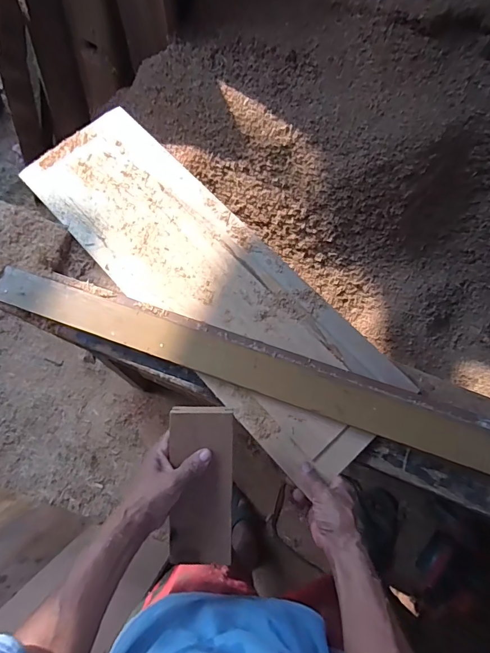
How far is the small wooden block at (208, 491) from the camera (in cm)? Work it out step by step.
Opposite edges: (200, 407), (200, 563)
Real span ≈ 21.2 cm
Span in the image = 563 - 407 = 156 px
Focal length ≈ 410 px
Depth = focal length * real span / span in the image = 410 * 21.2 / 156 = 55.7 cm
